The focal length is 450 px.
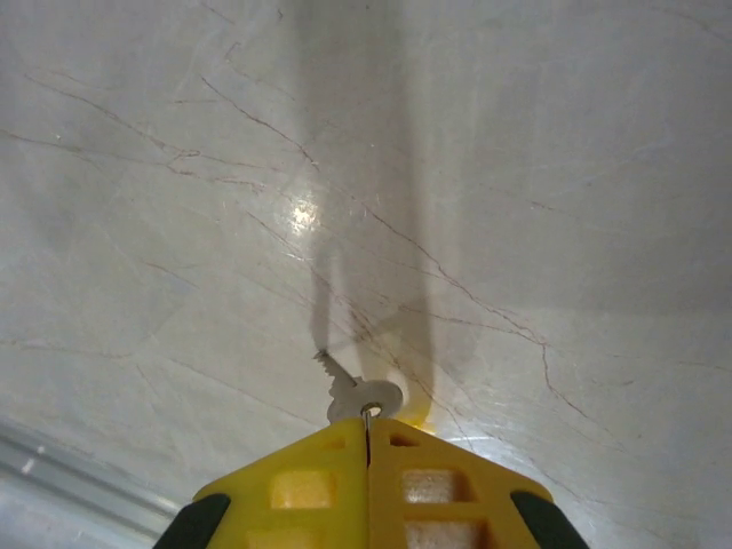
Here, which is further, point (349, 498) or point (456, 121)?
point (456, 121)

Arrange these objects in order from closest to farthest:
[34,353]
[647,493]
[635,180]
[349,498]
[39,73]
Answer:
[349,498], [635,180], [39,73], [647,493], [34,353]

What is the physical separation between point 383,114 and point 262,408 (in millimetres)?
110

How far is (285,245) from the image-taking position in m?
0.120

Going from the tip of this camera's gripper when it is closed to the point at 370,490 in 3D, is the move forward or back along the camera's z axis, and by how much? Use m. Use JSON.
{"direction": "back", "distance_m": 0.028}

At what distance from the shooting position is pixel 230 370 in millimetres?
152

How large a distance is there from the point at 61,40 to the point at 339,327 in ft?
0.325

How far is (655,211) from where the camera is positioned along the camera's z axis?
0.300ft

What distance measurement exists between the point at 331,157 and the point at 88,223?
8.2 centimetres

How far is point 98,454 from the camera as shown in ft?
0.684

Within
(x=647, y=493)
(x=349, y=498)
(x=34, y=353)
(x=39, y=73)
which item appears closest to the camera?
(x=349, y=498)

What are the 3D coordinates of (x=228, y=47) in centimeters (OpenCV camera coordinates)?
(-2.9, -4.9, 9.6)

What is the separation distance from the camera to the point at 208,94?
0.339ft

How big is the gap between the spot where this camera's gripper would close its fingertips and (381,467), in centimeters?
2.3

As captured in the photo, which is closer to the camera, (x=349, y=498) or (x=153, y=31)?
(x=349, y=498)

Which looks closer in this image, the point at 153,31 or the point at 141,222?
the point at 153,31

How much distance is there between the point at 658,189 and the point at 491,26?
0.046 metres

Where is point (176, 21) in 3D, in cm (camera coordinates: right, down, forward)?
(-4.0, -5.5, 9.6)

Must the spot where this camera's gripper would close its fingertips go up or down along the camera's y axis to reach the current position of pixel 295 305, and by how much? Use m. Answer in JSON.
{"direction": "up", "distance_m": 0.026}

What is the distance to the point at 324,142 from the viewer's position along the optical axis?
0.335 feet

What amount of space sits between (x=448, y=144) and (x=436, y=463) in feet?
0.206

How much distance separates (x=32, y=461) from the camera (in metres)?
0.230

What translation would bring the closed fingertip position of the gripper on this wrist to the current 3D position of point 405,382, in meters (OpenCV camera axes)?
(0.012, -0.003, 0.042)

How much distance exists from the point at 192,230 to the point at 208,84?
0.133ft

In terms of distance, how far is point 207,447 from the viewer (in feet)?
0.593

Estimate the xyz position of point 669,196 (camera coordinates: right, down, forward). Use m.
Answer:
(0.062, -0.016, 0.089)

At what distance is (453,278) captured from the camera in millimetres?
112
